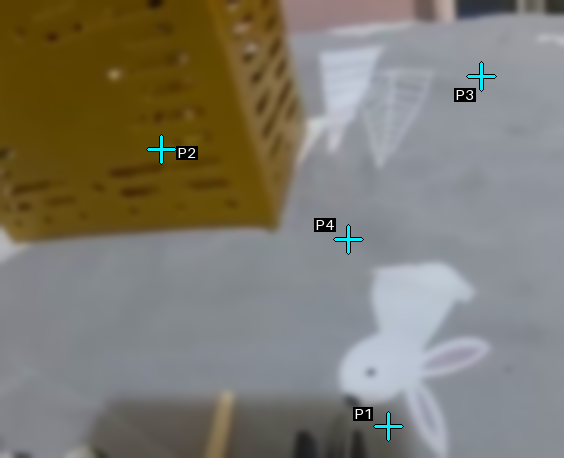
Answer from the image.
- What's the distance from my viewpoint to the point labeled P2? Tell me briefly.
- The point labeled P2 is at a depth of 18.2cm.
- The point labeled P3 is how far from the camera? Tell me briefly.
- From the lens, the point labeled P3 is about 24.0cm away.
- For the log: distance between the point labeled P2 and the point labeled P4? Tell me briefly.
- The distance from the point labeled P2 to the point labeled P4 is 7.6cm.
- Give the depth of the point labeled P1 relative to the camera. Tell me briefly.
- The distance between the lens and the point labeled P1 is 12.4cm.
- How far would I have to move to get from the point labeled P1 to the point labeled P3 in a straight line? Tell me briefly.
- The distance of the point labeled P1 from the point labeled P3 is about 19.2cm.
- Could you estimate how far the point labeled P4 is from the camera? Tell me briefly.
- The distance between the lens and the point labeled P4 is 17.8cm.
